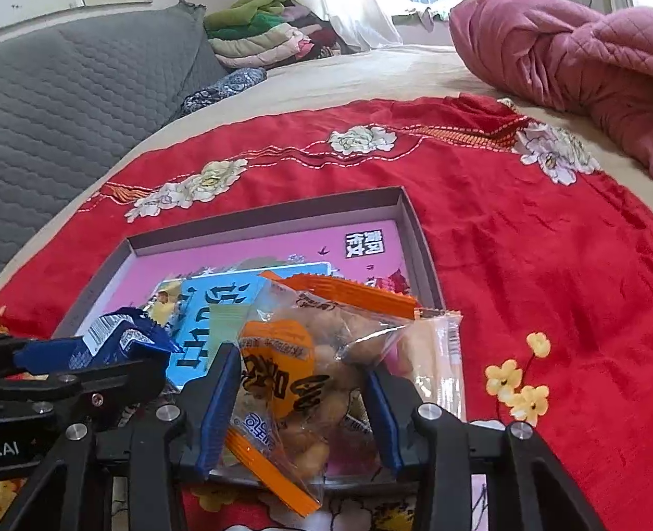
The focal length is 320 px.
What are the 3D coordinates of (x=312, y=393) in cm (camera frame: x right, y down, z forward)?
(-0.4, 4.0, 9.6)

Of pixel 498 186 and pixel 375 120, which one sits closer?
pixel 498 186

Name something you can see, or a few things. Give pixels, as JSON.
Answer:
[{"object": "orange-edged clear peanut bag", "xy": [303, 373]}]

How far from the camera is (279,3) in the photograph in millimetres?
1461

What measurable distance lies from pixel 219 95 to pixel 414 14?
6.738ft

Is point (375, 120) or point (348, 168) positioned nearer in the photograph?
point (348, 168)

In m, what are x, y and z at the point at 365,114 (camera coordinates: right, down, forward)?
(0.071, -0.257, 0.502)

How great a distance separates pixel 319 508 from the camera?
116mm

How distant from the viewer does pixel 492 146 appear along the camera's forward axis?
34.7cm

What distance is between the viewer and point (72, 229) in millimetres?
428

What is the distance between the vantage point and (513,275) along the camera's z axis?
19.3 centimetres

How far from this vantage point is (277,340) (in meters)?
0.10

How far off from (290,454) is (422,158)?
0.34m

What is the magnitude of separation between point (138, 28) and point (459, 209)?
4.651ft

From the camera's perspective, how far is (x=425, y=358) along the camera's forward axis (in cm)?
11.6

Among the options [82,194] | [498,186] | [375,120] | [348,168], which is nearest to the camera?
[498,186]

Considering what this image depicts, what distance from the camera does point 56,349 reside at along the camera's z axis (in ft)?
0.39

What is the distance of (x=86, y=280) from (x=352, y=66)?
44.62 inches
